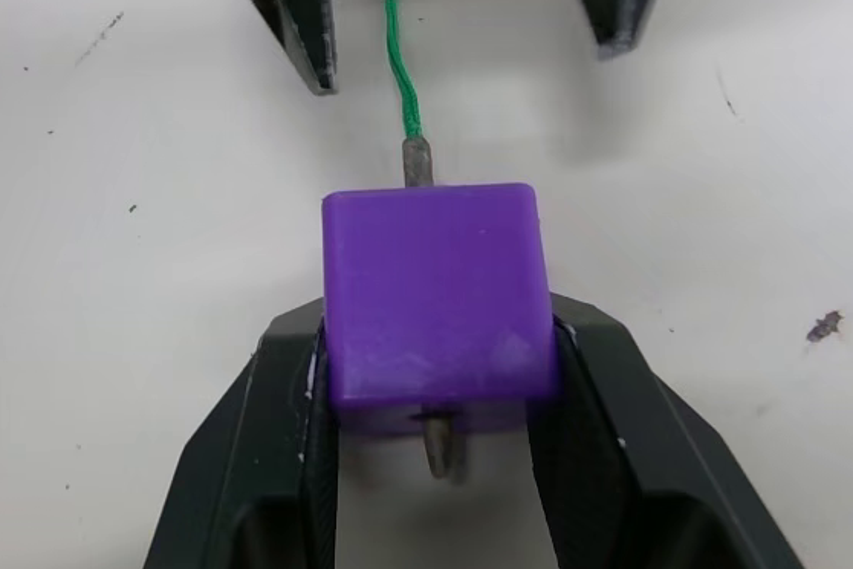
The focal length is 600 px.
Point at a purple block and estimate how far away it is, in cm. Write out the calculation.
Pixel: (437, 306)
Endpoints: (326, 315), (549, 304)
Size in pixels = √((549 - 326)² + (315 - 304)²) = 223 px
Actual size ≈ 2.8 cm
Depth = focal length · actual size / size in pixels = 600 · 2.8 / 223 = 7.5 cm
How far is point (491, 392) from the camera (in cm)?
7.1
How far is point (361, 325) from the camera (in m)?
0.075
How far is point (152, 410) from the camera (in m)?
0.097
